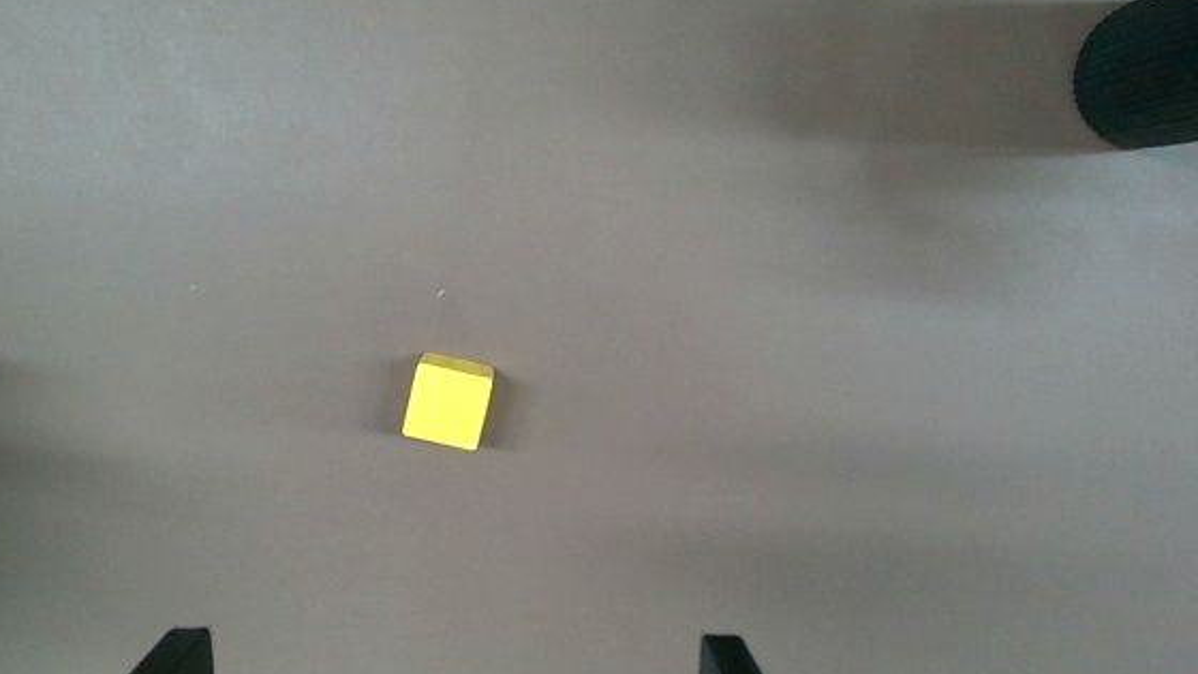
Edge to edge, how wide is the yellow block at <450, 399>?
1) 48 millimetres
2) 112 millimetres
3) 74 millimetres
1)
